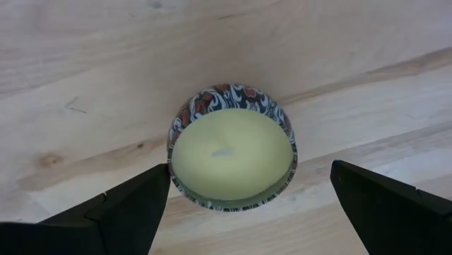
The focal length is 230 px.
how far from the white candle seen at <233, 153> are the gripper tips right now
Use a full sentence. The white candle seen at <233, 153> is located 0.4 in from the end effector's fingertips.
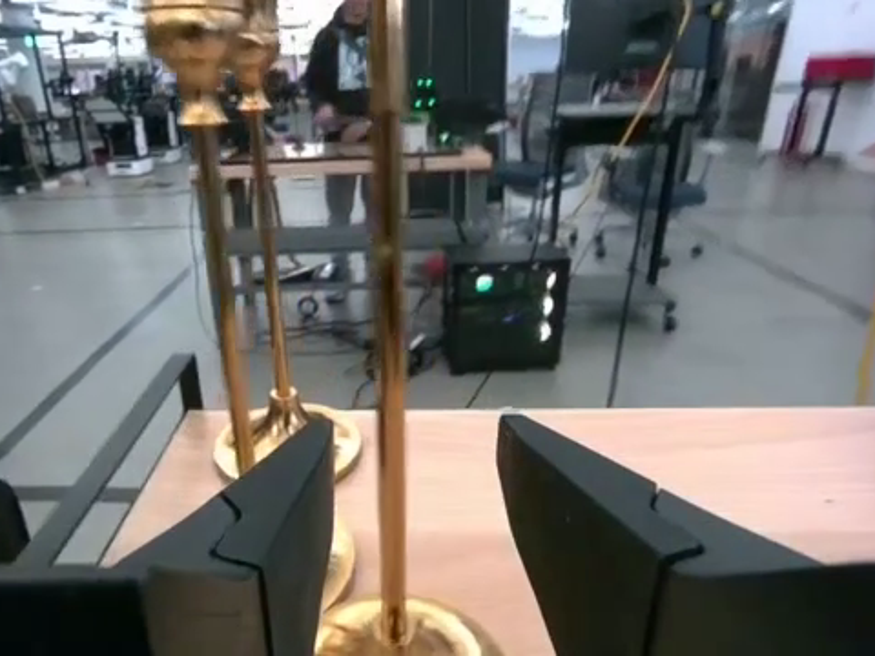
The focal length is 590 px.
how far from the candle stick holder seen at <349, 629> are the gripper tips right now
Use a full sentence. The candle stick holder seen at <349, 629> is located 3.8 in from the end effector's fingertips.
